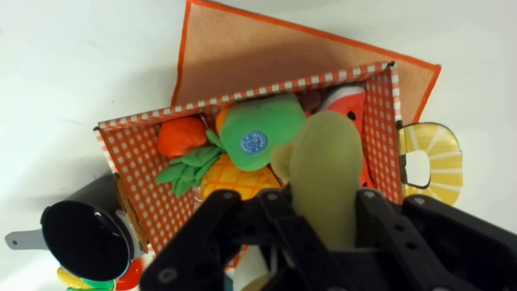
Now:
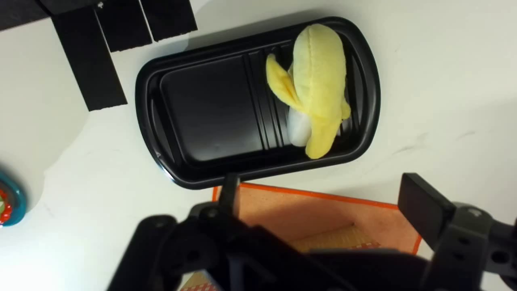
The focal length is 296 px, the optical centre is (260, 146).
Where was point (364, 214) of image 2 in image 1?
[361, 62]
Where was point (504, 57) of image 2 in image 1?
out of view
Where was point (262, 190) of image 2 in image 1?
[243, 17]
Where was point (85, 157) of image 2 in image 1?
out of view
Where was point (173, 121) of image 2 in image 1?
out of view
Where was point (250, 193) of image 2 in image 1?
[228, 20]
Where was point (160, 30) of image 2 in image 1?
out of view
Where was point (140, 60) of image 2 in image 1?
out of view
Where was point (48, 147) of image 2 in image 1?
out of view
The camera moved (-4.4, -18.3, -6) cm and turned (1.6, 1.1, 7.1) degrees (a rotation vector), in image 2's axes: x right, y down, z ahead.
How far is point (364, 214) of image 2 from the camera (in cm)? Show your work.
In image 1: (361, 62)
Lens distortion: small
Corrected for the turn = (361, 62) rotated by (-1.6, -1.1, -7.1) degrees = (343, 60)
Shift in y = 60 − 214 = -154 px
Pixels from centre = 60 − 146 = -86 px
Depth = (focal length × move down − pixels from centre × move ahead) / shift = (296 × (-18.3) − (-86) × (-6)) / (-154) = (-5416.8 − 516) / (-154) = -5932.8 / (-154) = 38.5 cm
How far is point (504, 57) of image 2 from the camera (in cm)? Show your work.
In image 1: out of view, so can't triangulate
Depth by eye ≈ 31.2 cm
